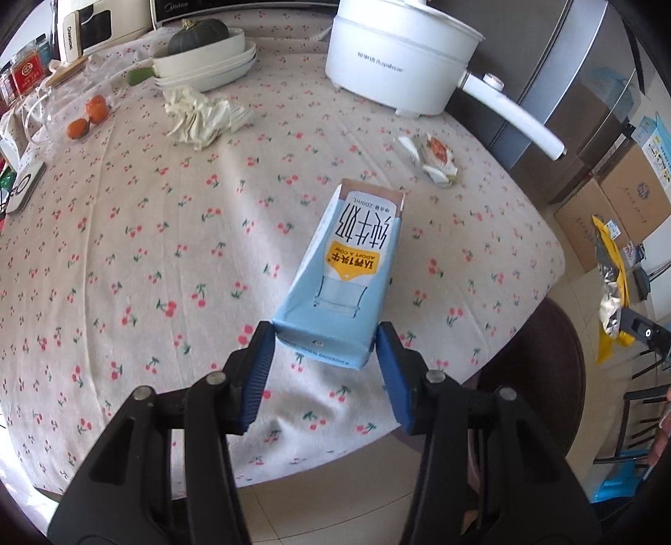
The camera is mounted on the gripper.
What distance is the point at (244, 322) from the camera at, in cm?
approximately 16.7 centimeters
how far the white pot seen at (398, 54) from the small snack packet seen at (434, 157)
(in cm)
approximately 14.7 centimeters
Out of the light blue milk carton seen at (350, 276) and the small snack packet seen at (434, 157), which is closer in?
the light blue milk carton
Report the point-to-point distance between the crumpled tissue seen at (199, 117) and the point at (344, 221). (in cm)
approximately 19.7 centimeters
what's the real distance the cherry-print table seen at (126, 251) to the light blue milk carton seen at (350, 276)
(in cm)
approximately 18.9 centimeters
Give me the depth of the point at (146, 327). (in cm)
approximately 15.0 centimeters
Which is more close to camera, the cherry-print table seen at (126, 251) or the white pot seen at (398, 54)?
the cherry-print table
